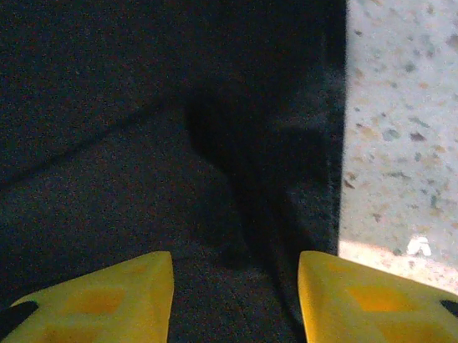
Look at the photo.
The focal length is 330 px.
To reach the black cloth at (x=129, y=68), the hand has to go left.
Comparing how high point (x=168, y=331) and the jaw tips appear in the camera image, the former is lower.
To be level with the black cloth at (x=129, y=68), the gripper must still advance 1.5 inches.
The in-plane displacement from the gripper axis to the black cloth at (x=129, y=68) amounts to 1.3 inches left and 1.9 inches up.
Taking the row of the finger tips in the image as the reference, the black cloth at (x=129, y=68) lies above it.
